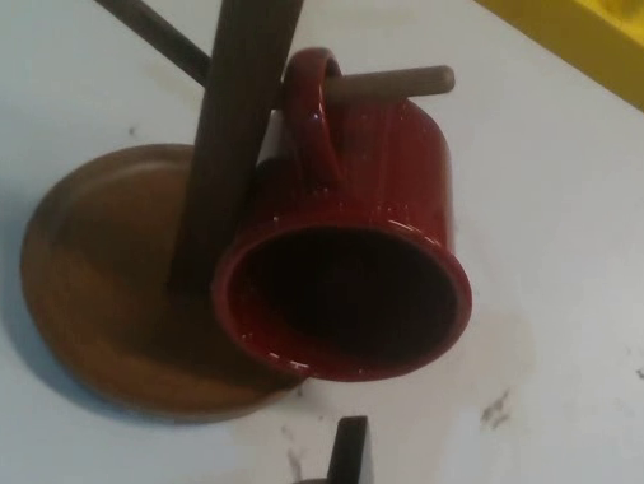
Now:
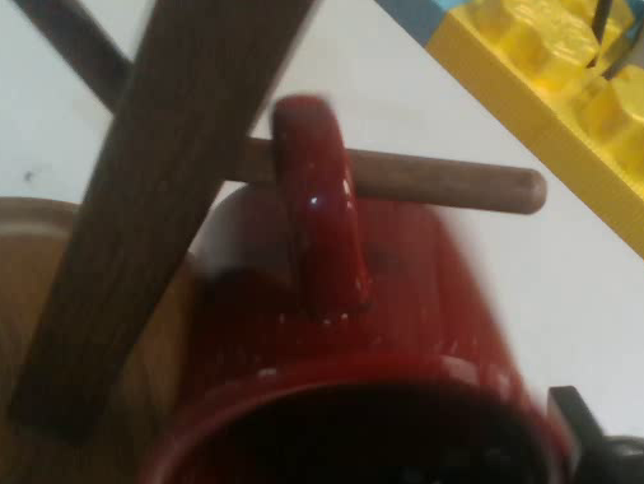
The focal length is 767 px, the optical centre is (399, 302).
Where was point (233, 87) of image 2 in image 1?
[264, 59]
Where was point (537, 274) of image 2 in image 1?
[522, 127]
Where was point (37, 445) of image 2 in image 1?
[189, 302]
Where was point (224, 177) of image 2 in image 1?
[271, 107]
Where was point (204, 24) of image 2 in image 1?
[243, 31]
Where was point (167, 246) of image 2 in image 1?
[246, 156]
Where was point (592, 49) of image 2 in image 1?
out of view
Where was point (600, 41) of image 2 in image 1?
out of view
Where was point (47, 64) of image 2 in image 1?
[117, 44]
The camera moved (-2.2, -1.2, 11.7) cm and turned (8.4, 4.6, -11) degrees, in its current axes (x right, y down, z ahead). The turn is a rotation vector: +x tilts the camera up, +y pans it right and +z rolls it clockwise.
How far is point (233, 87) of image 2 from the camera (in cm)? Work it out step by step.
Same point in image 1: (264, 59)
Lens distortion: small
Without the rotation = (264, 59) rotated by (-8.4, -4.6, 11) degrees = (244, 149)
Parallax in y = 149 - 87 = 62 px
Pixels from centre = 149 - 302 = -153 px
Depth = (focal length × move down - pixels from centre × move ahead) / parallax = (767 × (-1.2) - (-153) × 11.7) / 62 = (-920.4 - (-1790.1)) / 62 = 869.7 / 62 = 14.0 cm
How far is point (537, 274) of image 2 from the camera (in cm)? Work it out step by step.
Same point in image 1: (522, 127)
Lens distortion: small
Without the rotation = (522, 127) rotated by (-8.4, -4.6, 11) degrees = (477, 263)
Parallax in x = 477 - 537 = -60 px
Pixels from centre = 477 - 399 = 78 px
Depth = (focal length × move right - pixels from centre × move ahead) / parallax = (767 × (-2.2) - 78 × 11.7) / (-60) = (-1687.4 - 912.6) / (-60) = -2600 / (-60) = 43.3 cm
